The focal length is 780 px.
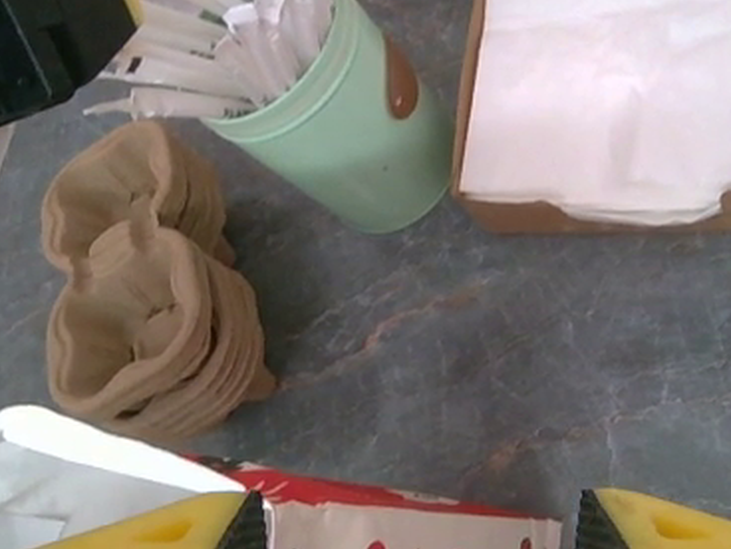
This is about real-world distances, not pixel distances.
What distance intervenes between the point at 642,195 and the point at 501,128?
93mm

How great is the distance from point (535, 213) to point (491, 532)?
0.191 meters

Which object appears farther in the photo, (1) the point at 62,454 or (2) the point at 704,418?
(2) the point at 704,418

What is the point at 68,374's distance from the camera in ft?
1.498

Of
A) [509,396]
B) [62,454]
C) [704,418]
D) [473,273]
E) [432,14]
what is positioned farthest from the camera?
[432,14]

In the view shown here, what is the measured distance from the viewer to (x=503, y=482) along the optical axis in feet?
1.403

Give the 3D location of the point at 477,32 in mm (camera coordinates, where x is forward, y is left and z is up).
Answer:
(472, -70, 150)

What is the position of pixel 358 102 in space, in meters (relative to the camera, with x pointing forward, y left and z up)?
(0.415, 0.003, 0.093)

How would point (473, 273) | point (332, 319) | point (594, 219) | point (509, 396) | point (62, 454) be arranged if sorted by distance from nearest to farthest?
1. point (62, 454)
2. point (594, 219)
3. point (509, 396)
4. point (473, 273)
5. point (332, 319)

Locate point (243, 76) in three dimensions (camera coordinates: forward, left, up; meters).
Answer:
(0.354, 0.055, 0.090)

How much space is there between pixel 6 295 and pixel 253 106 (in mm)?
404

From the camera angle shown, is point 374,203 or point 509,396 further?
point 374,203

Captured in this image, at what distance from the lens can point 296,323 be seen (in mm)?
533

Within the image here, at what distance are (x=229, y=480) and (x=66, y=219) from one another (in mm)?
389

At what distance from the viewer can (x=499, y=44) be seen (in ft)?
1.521

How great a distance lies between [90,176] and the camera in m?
0.554

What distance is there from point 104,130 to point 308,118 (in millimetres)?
375

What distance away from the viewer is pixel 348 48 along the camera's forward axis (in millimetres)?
396

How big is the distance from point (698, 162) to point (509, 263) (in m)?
0.129

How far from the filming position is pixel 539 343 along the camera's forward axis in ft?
1.451

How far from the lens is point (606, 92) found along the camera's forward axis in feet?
1.380

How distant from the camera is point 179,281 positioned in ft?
1.471

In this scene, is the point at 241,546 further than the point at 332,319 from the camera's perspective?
No
